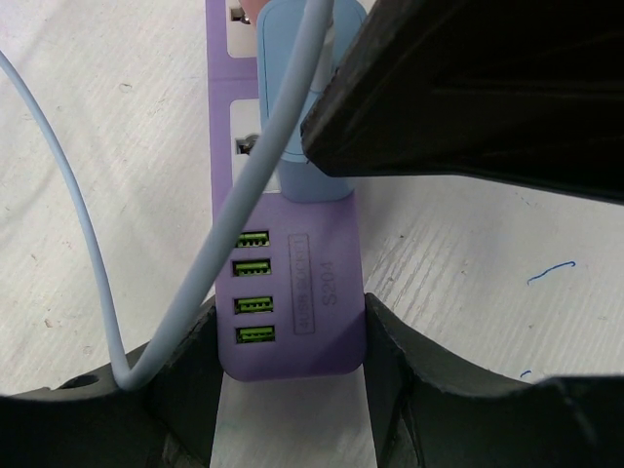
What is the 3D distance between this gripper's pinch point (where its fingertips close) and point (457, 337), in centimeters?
6.8

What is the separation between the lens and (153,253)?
0.152 m

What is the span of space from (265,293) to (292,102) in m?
0.064

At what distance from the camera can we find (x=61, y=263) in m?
0.149

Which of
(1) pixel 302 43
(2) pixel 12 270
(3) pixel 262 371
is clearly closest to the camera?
(1) pixel 302 43

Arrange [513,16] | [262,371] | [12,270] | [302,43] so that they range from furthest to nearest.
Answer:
[12,270]
[262,371]
[302,43]
[513,16]

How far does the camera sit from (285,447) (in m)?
0.146

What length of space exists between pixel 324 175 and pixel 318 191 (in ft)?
0.049

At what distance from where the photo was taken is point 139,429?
6.8cm

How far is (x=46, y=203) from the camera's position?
152 mm

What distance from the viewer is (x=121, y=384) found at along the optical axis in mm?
70

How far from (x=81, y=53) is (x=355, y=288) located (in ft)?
0.499

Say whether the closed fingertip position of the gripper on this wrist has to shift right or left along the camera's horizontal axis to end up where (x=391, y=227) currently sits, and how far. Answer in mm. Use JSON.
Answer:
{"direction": "right", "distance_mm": 39}

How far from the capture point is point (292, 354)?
0.400 ft

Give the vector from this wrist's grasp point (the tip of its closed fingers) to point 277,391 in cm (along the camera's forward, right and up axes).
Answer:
(0.1, -0.8, -3.6)

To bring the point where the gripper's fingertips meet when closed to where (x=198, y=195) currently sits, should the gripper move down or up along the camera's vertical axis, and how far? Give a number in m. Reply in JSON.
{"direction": "up", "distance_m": 0.042}

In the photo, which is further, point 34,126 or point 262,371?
point 34,126

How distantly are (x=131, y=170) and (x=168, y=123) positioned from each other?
0.025 metres

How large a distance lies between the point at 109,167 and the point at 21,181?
35mm

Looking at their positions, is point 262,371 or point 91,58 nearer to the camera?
point 262,371

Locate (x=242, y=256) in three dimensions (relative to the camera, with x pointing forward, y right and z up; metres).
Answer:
(0.124, -0.025, -0.006)

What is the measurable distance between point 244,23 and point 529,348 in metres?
0.169

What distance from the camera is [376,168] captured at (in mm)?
74

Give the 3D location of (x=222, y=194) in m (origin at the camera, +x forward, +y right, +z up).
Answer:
(0.127, -0.032, 0.014)

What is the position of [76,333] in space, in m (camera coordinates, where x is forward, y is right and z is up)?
(0.147, -0.094, -0.038)

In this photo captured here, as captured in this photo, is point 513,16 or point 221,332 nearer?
point 513,16

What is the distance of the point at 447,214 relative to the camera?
16.2 cm
